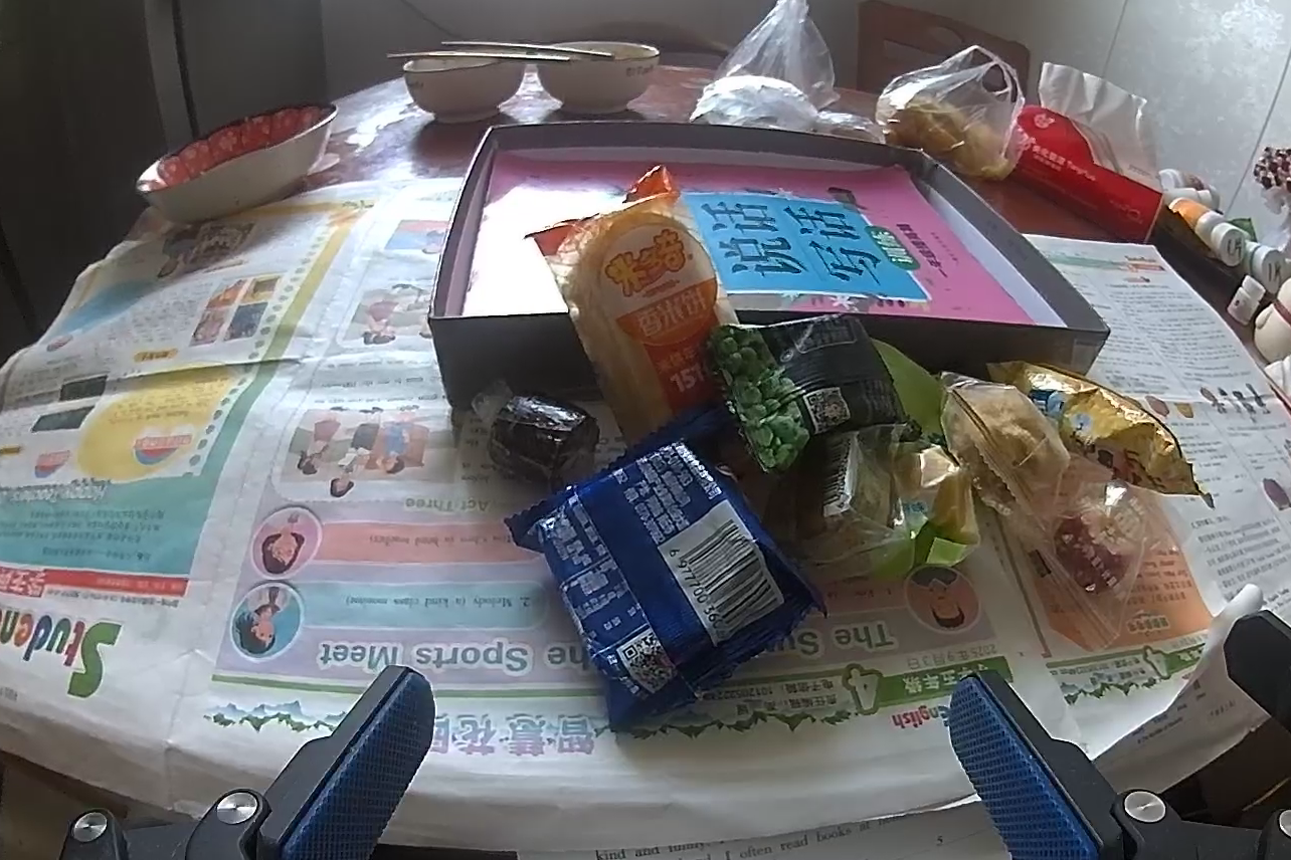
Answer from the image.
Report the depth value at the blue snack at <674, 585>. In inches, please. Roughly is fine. around 6 in
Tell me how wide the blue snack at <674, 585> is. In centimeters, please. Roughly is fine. around 5 cm
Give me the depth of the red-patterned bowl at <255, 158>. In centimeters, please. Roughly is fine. around 29 cm
